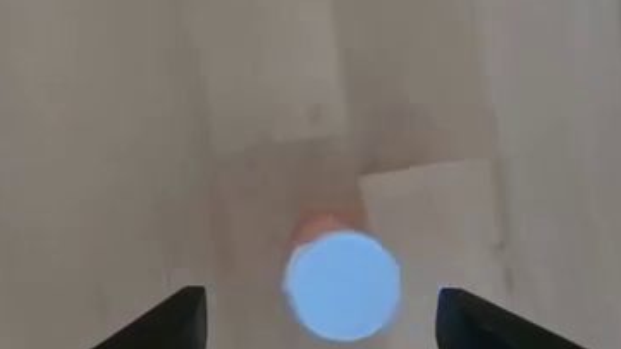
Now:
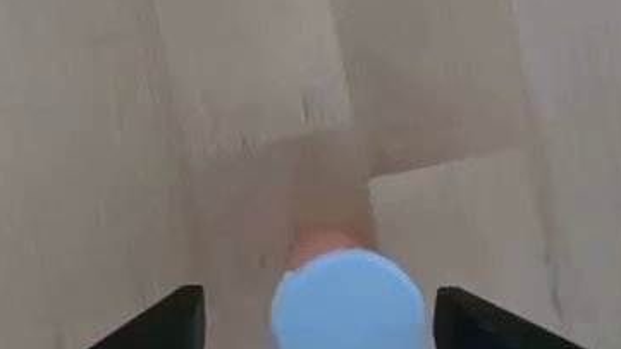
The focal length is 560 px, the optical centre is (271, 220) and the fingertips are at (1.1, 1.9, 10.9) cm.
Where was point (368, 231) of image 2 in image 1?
[360, 218]
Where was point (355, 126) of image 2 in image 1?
[349, 131]
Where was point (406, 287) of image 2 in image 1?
[389, 263]
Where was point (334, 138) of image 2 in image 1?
[331, 142]
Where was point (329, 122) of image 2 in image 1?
[327, 128]
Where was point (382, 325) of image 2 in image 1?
[369, 289]
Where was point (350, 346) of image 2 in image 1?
[344, 303]
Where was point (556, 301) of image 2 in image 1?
[509, 281]
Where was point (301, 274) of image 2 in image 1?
[308, 251]
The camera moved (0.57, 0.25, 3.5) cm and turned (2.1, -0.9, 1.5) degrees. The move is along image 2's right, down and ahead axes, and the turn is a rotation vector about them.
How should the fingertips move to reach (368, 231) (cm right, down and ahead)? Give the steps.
Match in image 1: (360, 218)
Lens distortion: small
With the camera's turn undone = (360, 218) rotated by (-2.1, 0.9, -1.5) degrees = (369, 236)
Shift in y = 236 − 231 = 5 px, too small to triangulate
Estimated depth ≈ 15.6 cm
Right of the camera = (x − centre x) × depth / focal length = (368 − 271) × 15.6 / 560 = 2.7 cm
Down from the camera = (y − centre y) × depth / focal length = (231 − 220) × 15.6 / 560 = 0.3 cm
From the fingertips = (right, down, depth) − fingertips = (2.7, 0.3, 15.6) − (1.1, 1.9, 10.9) = (1.6, -1.6, 4.7) cm
If I closed now, would that point be between the fingertips? no
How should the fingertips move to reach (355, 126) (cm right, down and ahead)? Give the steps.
Match in image 1: (349, 131)
Lens distortion: small
With the camera's turn undone = (349, 131) rotated by (-2.1, 0.9, -1.5) degrees = (355, 150)
Shift in y = 150 − 126 = 24 px
Pixels from centre = 150 − 220 = -70 px
Depth = (focal length × move down − pixels from centre × move ahead) / shift = (560 × 0.25 − (-70) × 3.5) / 24 = (140 − (-245)) / 24 = 385 / 24 = 16.0 cm
Right of the camera = (x − centre x) × depth / focal length = (355 − 271) × 16.0 / 560 = 2.4 cm
Down from the camera = (y − centre y) × depth / focal length = (126 − 220) × 16.0 / 560 = -2.7 cm
From the fingertips = (right, down, depth) − fingertips = (2.4, -2.7, 16.0) − (1.1, 1.9, 10.9) = (1.3, -4.6, 5.1) cm
If I closed now, would that point be between the fingertips? no
